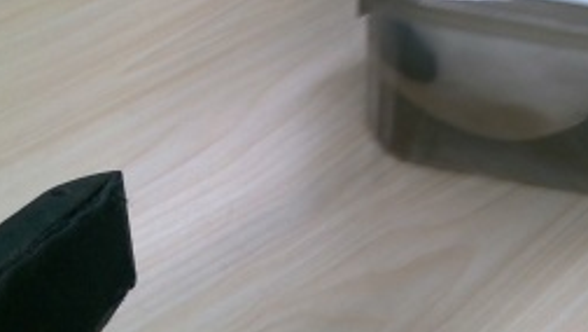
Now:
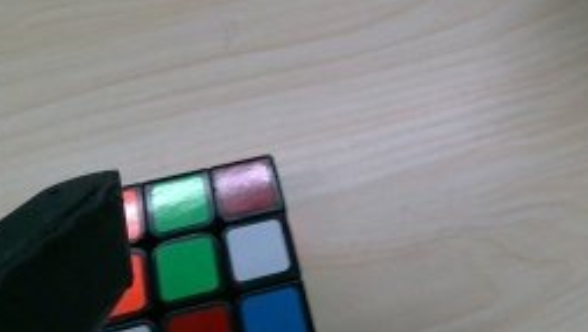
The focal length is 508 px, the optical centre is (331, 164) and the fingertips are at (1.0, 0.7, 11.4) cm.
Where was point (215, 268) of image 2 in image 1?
out of view
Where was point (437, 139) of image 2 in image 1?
[187, 277]
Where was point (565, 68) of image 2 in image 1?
[304, 174]
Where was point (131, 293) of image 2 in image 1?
out of view
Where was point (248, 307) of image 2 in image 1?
out of view
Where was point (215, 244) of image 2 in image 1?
out of view
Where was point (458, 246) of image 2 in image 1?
out of view
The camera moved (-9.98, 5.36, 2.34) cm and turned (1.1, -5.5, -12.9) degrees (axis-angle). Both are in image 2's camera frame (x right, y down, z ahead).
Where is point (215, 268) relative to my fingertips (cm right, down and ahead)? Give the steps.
Match in image 1: out of view, so can't triangulate
Depth ≈ 13.1 cm
Right of the camera = (x - centre x) × depth / focal length = (215 - 331) × 13.1 / 508 = -3.0 cm
Down from the camera = (y - centre y) × depth / focal length = (268 - 164) × 13.1 / 508 = 2.7 cm
Offset = (right, down, depth) - fingertips = (-3.0, 2.7, 13.1) - (1.0, 0.7, 11.4) = (-4.0, 2.0, 1.7) cm
Is that point where the fingertips would close? no
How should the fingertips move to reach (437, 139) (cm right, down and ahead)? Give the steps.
Match in image 1: (187, 277)
Lens distortion: small
Without the rotation = (187, 277) rotated by (-1.1, 5.5, 12.9) degrees = (216, 255)
Shift in x = 216 - 437 = -221 px
Pixels from centre = 216 - 331 = -115 px
Depth = (focal length × move right - pixels from centre × move ahead) / shift = (508 × (-9.98) - (-115) × 2.34) / (-221) = (-5069.84 - (-269.1)) / (-221) = -4800.74 / (-221) = 21.7 cm
Right of the camera = (x - centre x) × depth / focal length = (437 - 331) × 21.7 / 508 = 4.5 cm
Down from the camera = (y - centre y) × depth / focal length = (139 - 164) × 21.7 / 508 = -1.1 cm
Offset = (right, down, depth) - fingertips = (4.5, -1.1, 21.7) - (1.0, 0.7, 11.4) = (3.5, -1.8, 10.3) cm
Is that point where the fingertips would close? no
